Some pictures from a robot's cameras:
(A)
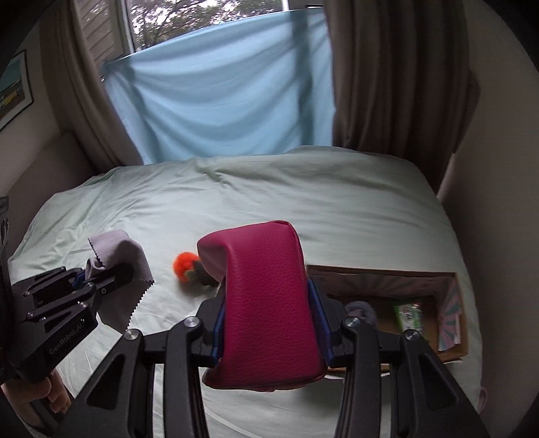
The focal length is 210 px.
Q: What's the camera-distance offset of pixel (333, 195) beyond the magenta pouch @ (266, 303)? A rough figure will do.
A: 48 centimeters
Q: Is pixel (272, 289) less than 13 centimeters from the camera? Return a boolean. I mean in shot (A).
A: True
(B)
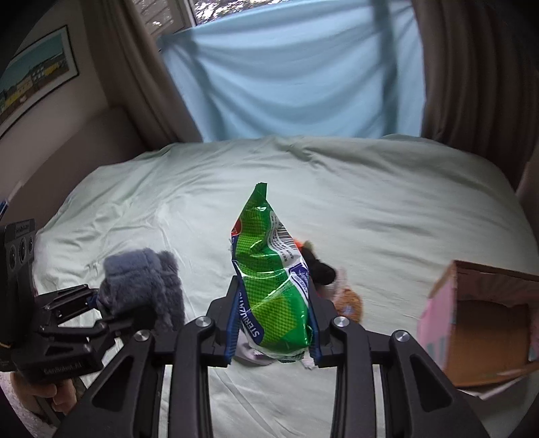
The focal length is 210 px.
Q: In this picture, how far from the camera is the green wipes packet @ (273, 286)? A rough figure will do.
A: 10 centimeters
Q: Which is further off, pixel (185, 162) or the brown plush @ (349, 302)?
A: Pixel (185, 162)
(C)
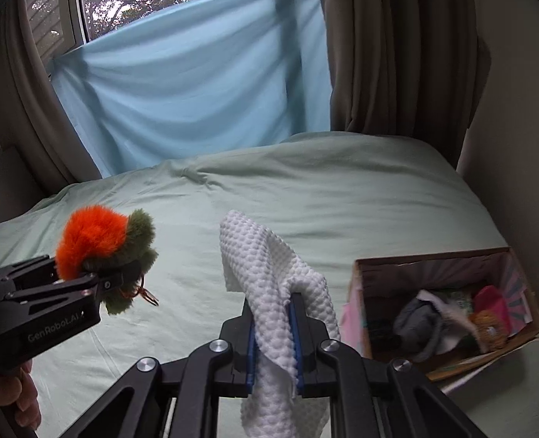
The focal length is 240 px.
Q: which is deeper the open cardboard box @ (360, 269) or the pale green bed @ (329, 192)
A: The pale green bed
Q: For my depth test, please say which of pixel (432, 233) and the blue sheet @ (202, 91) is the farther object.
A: The blue sheet @ (202, 91)
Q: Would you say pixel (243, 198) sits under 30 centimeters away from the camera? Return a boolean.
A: False
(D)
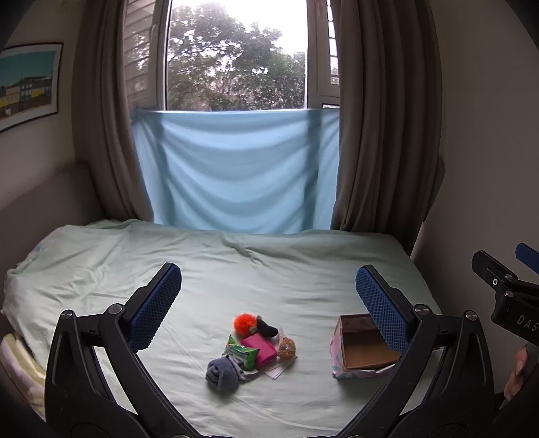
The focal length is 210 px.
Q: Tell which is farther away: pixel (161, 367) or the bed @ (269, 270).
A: The bed @ (269, 270)
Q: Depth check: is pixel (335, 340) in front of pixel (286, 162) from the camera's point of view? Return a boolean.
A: True
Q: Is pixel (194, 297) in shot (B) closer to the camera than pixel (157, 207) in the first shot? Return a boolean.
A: True
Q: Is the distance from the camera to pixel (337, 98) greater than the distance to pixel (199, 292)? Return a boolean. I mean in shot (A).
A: True
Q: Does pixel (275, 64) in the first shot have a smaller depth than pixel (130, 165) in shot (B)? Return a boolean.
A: True
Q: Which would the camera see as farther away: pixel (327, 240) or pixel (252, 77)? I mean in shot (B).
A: Pixel (252, 77)
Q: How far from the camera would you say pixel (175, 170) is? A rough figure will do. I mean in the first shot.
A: 80 centimeters
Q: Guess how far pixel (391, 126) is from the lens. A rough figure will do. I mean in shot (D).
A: 79 centimeters
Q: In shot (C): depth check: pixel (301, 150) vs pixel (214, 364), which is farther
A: Pixel (301, 150)
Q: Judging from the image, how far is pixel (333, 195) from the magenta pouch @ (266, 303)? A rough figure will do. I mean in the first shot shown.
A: 53 centimeters
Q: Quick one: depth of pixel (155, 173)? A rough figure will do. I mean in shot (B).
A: 82 centimeters
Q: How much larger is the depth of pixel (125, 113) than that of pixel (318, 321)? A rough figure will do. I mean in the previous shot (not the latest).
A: 75 centimeters
